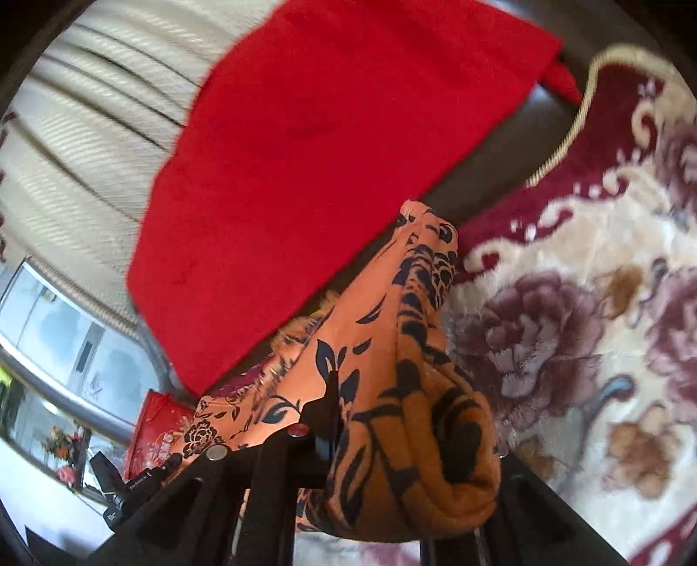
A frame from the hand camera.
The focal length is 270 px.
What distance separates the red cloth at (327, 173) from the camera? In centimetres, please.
38.7 cm
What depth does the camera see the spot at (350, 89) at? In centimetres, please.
31.5 cm
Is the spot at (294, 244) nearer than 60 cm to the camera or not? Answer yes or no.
Yes
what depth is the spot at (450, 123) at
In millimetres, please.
292 mm
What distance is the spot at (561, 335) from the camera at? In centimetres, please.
16.2 cm
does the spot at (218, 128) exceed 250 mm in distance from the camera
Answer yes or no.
Yes
